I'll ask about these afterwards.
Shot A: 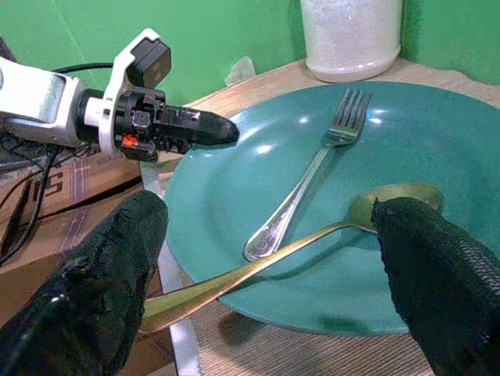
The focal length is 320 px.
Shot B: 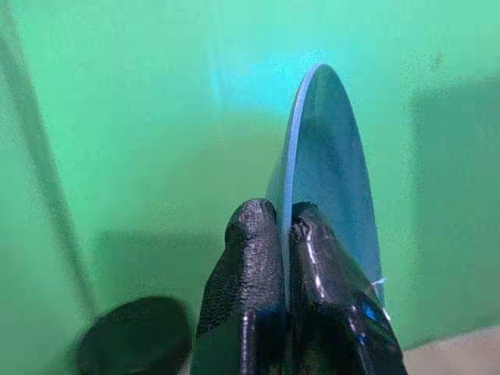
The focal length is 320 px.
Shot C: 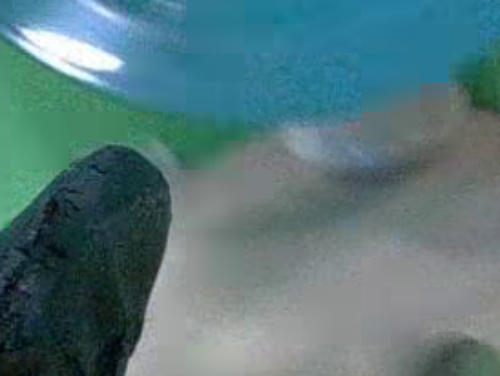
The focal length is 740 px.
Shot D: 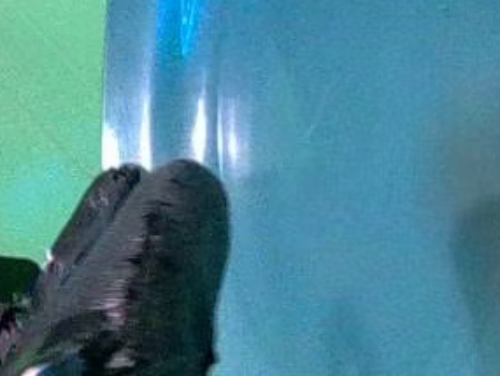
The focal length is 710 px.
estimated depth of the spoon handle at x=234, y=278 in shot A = 6.1 in
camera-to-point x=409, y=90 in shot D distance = 5.0 in
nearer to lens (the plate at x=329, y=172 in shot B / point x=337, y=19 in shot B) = the plate at x=329, y=172 in shot B
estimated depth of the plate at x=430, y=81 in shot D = 4.8 in
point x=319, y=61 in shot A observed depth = 14.9 in
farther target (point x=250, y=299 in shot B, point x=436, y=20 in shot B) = point x=436, y=20 in shot B
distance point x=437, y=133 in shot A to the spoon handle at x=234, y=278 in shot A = 7.0 in
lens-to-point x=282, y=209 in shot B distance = 3.2 in
